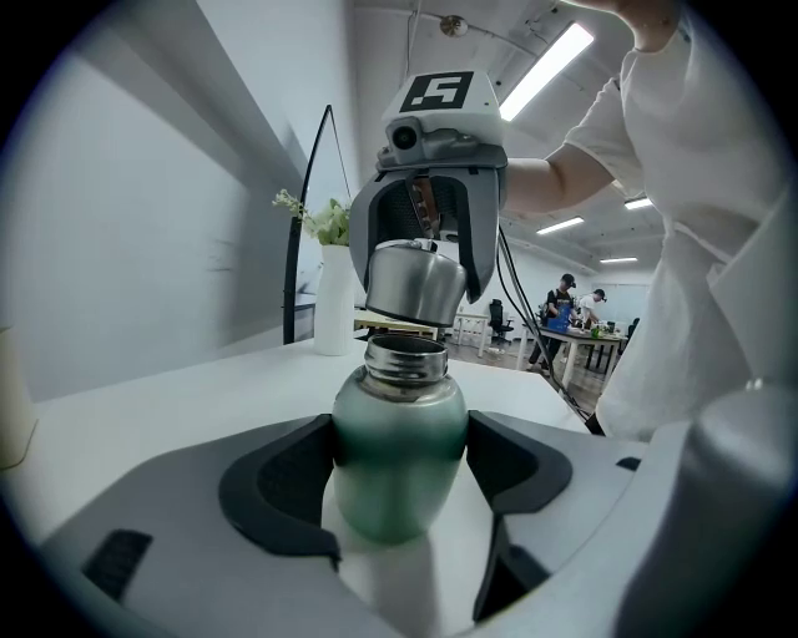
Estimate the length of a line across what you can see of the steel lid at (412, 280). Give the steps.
Physical size ~ 4.4 cm
Opposite edges: (369, 273), (464, 290)
Apparent size = sqrt((464 - 369)**2 + (290 - 273)**2) = 97 px
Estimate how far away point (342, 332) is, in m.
0.418
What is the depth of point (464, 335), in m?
5.012
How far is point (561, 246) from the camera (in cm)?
474.2
